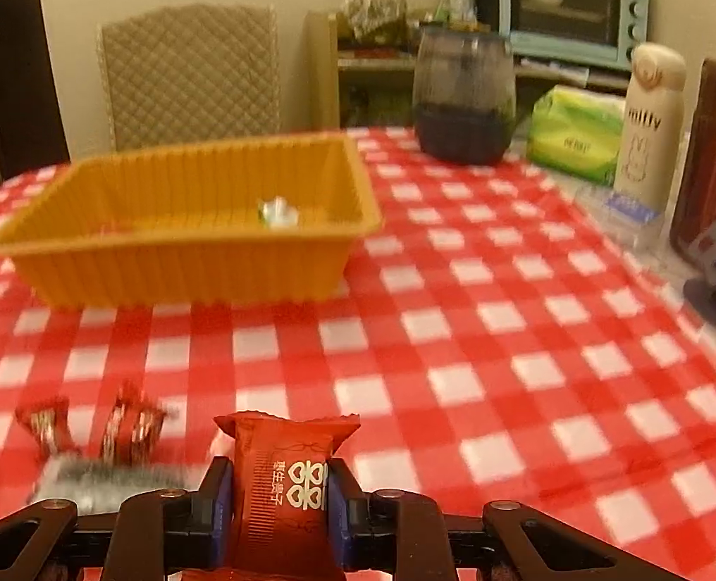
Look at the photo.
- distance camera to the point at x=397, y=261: 41 cm.
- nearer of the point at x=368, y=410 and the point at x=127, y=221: The point at x=368, y=410.
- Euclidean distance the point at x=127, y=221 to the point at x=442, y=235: 30 cm.
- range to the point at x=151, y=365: 30 cm.
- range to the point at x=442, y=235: 45 cm.
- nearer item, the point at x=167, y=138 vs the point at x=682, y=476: The point at x=682, y=476.
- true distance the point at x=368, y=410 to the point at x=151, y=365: 14 cm.
